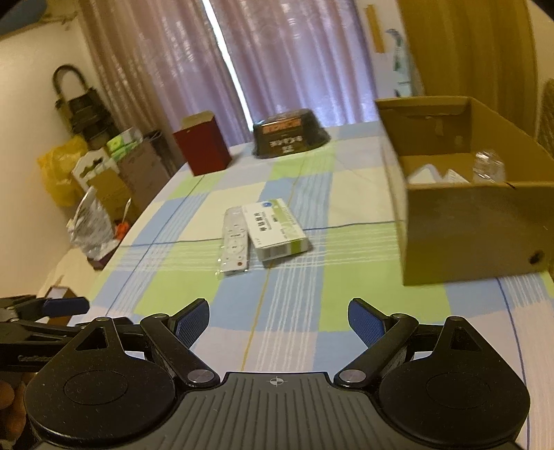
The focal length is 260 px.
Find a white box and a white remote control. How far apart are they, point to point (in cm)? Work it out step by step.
White box: pixel (276, 233), depth ≈ 35.7 cm
White remote control: pixel (235, 235), depth ≈ 40.9 cm
Gap across the image ≈ 6.4 cm
Depth gap = 40.9 − 35.7 = 5.2 cm
Total distance = √(gap across the image² + depth gap²) = √(6.4² + 5.2²) = 8.2 cm
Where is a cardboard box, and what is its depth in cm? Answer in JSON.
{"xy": [456, 232], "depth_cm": 19.9}
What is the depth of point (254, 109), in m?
1.491
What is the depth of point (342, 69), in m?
1.203
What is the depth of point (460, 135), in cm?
39.6
